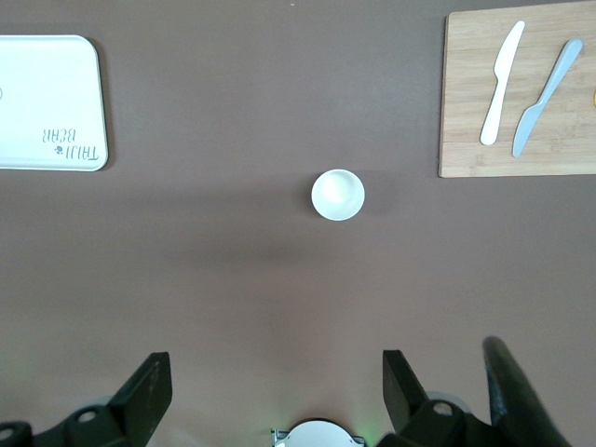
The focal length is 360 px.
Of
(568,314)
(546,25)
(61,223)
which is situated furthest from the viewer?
(61,223)

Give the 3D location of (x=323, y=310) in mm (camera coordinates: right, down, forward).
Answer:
(43, 156, 659)

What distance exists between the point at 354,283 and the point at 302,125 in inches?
11.32

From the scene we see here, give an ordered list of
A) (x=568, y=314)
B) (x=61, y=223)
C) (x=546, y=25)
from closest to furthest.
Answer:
(x=546, y=25) → (x=568, y=314) → (x=61, y=223)

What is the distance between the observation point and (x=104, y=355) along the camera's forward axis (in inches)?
28.87

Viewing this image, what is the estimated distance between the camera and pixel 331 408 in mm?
707

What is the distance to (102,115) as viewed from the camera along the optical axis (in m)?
0.614

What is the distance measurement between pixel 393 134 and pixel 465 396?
0.502 meters

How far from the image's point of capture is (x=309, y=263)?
0.641 meters

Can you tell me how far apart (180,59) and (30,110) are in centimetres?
29.0

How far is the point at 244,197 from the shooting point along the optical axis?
62.5 cm

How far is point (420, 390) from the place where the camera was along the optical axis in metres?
0.116

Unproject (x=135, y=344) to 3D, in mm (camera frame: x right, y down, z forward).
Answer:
(-331, 239, 719)

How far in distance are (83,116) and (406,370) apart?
68.4 cm

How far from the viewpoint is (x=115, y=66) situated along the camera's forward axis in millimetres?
596

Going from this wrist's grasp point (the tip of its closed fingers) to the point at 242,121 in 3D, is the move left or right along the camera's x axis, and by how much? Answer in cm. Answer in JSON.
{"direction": "left", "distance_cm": 8.4}

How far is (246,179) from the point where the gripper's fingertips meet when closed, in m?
0.481

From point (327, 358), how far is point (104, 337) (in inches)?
17.68

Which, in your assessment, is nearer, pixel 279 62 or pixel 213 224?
pixel 279 62

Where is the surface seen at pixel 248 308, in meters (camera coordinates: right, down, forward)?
(-0.097, 0.156, 0.674)

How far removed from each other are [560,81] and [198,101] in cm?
55.3

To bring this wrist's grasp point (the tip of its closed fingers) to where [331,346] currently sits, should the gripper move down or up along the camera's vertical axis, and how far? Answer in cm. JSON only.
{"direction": "down", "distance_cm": 16.9}

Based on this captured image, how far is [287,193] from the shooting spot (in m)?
0.616

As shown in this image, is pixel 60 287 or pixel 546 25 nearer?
pixel 546 25

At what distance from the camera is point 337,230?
0.622m

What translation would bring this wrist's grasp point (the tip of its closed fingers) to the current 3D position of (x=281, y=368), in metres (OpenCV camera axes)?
(-0.025, 0.218, 0.533)
